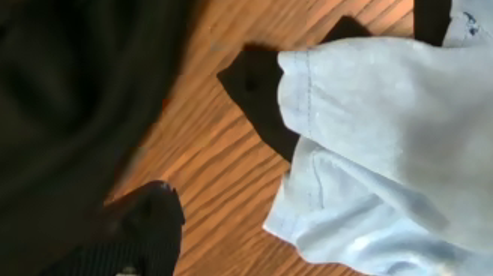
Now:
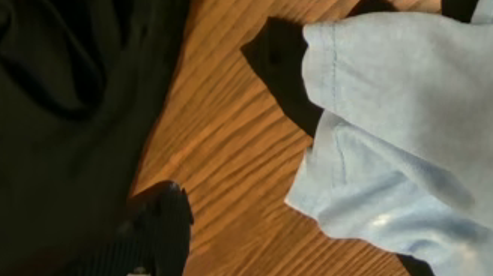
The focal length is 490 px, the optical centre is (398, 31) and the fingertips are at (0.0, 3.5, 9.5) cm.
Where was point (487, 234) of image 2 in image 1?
[464, 255]
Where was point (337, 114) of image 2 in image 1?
[313, 140]
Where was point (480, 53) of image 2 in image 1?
[451, 76]
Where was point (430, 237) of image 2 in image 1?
[408, 259]
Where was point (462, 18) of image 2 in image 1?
[433, 42]
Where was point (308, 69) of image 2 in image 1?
[284, 96]
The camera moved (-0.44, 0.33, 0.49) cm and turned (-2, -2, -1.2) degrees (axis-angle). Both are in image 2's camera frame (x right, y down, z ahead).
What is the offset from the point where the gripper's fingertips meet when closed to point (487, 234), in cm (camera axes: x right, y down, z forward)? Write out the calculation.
Match in image 1: (464, 255)
Lens distortion: small
Corrected for the turn = (464, 255) rotated by (2, 2, 1.2) degrees = (476, 237)
Shift in x = 476 − 487 = -11 px
Pixels from centre = 476 − 398 = 78 px
Depth = (focal length × move right − pixels from centre × move ahead) / shift = (490 × (-0.44) − 78 × 0.49) / (-11) = (-215.6 − 38.22) / (-11) = -253.82 / (-11) = 23.1 cm
Right of the camera = (x − centre x) × depth / focal length = (487 − 398) × 23.1 / 490 = 4.2 cm
Down from the camera = (y − centre y) × depth / focal length = (234 − 31) × 23.1 / 490 = 9.6 cm
Offset = (right, down, depth) − fingertips = (4.2, 9.6, 23.1) − (0.0, 3.5, 9.5) = (4.2, 6.1, 13.6) cm
Would closing now pinch that exact spot? no
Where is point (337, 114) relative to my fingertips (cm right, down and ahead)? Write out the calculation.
Match in image 1: (313, 140)
Lens distortion: small
Corrected for the turn = (313, 140) rotated by (2, 2, 1.2) degrees = (329, 120)
Shift in x = 329 − 337 = -8 px, too small to triangulate
Depth by eye ≈ 21.5 cm
Right of the camera = (x − centre x) × depth / focal length = (337 − 398) × 21.5 / 490 = -2.7 cm
Down from the camera = (y − centre y) × depth / focal length = (114 − 31) × 21.5 / 490 = 3.6 cm
Offset = (right, down, depth) − fingertips = (-2.7, 3.6, 21.5) − (0.0, 3.5, 9.5) = (-2.7, 0.1, 12.0) cm
Would closing now pinch that exact spot? no
